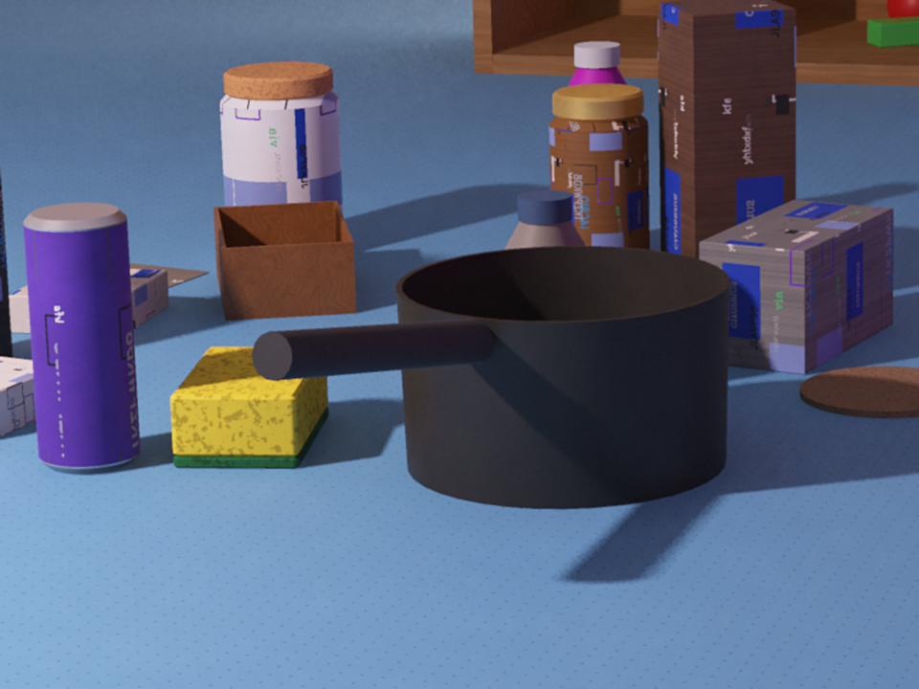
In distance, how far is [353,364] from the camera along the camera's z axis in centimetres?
137.4

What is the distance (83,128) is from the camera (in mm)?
2553

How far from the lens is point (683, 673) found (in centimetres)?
126.6

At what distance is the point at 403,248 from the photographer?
2070mm

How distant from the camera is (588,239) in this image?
1.876 meters

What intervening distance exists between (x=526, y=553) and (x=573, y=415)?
8.5 cm

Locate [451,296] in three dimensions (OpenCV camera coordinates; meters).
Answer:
(-0.004, -0.026, 1.606)

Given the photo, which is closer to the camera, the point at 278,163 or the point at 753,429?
the point at 753,429

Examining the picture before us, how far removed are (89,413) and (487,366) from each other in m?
0.220

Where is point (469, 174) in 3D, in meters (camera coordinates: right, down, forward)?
(0.008, -0.129, 2.313)

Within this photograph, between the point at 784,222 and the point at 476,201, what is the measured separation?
1.556 ft

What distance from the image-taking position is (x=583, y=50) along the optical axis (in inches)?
78.24

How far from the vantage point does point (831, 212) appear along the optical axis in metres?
1.798

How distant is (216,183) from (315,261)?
444 mm

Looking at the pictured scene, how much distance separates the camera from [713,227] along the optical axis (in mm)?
1845

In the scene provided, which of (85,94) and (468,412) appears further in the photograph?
(85,94)

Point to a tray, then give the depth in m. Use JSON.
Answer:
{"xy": [284, 267], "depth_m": 1.880}

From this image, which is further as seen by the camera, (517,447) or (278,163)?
(278,163)

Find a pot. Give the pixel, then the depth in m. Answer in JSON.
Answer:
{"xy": [546, 378], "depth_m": 1.472}
